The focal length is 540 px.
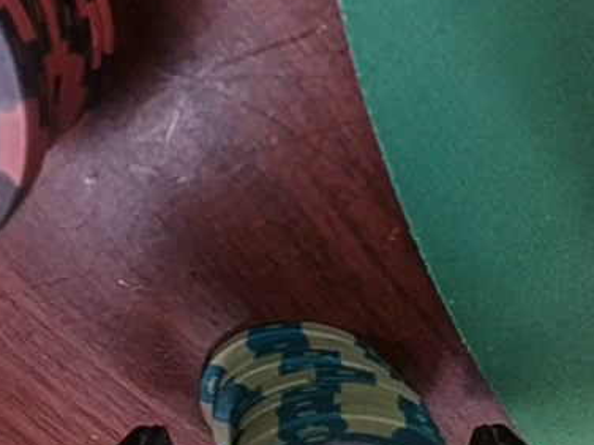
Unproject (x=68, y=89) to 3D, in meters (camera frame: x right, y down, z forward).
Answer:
(-0.031, -0.017, 0.066)

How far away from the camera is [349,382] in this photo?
87 millimetres

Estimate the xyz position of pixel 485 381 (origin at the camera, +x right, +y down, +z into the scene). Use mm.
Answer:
(39, 33, 104)

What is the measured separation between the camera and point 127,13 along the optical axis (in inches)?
3.03

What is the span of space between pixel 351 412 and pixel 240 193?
0.040 m

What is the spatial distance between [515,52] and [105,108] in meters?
0.066

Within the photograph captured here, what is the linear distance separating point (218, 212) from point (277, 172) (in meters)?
0.012

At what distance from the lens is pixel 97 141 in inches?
3.39

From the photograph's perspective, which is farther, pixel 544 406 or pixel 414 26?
pixel 544 406

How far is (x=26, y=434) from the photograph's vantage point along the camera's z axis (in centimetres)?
12.0

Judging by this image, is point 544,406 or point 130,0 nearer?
point 130,0

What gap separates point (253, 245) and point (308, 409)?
0.029 metres

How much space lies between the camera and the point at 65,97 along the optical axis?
6.5 cm

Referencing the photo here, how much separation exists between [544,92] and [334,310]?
53 mm

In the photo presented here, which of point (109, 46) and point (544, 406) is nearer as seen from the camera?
point (109, 46)

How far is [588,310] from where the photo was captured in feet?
0.305

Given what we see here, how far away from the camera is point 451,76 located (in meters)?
0.077

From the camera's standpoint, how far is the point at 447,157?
0.269 ft

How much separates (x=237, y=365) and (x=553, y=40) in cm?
7.8

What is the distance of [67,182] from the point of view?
9.0cm

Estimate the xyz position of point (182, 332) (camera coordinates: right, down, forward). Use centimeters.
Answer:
(-2.2, 2.1, 10.1)
